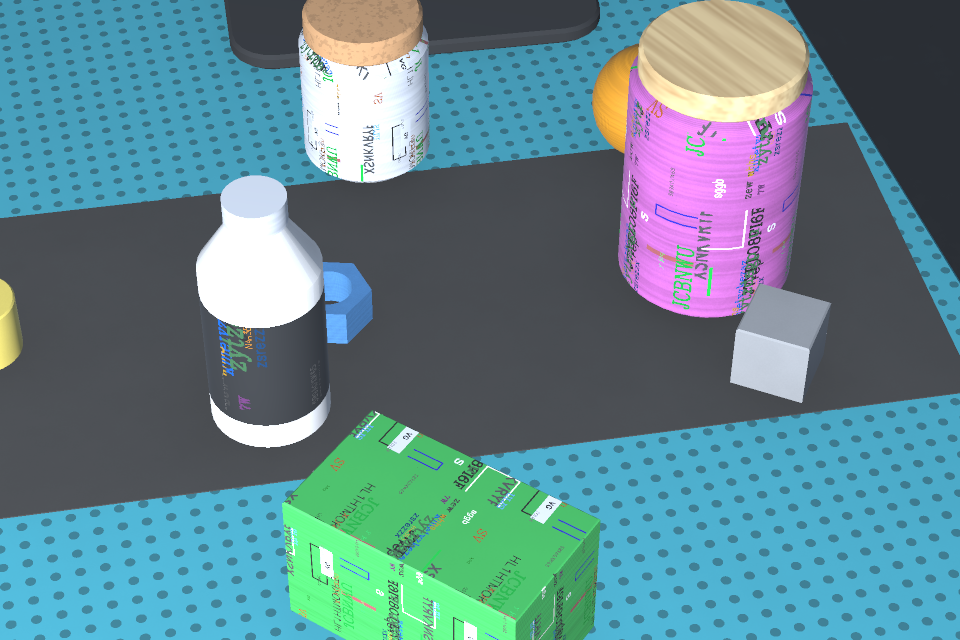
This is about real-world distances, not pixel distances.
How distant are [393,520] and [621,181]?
1.113ft

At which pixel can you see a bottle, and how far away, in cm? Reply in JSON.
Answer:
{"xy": [263, 319], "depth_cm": 103.1}

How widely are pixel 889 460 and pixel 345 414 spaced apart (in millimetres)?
264

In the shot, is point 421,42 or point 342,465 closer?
point 342,465

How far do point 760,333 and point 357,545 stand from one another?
0.825ft

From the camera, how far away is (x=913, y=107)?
107.87 inches

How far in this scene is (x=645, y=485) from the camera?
3.522 ft

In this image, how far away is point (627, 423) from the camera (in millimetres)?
1102

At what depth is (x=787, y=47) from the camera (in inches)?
42.80

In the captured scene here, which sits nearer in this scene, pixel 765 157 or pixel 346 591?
pixel 346 591

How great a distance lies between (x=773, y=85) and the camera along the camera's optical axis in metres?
1.06

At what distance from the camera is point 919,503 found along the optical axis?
1066 mm

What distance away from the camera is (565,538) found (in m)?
0.95

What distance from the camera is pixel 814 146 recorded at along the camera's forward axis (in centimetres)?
125.8

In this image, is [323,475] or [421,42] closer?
[323,475]

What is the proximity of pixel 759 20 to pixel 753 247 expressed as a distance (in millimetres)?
112

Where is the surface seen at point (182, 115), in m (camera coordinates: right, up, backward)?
(-0.168, 0.116, -1.277)

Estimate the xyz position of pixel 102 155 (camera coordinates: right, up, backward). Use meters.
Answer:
(-0.209, 0.091, -1.251)

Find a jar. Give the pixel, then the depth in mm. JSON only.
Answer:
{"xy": [364, 87], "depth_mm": 1181}
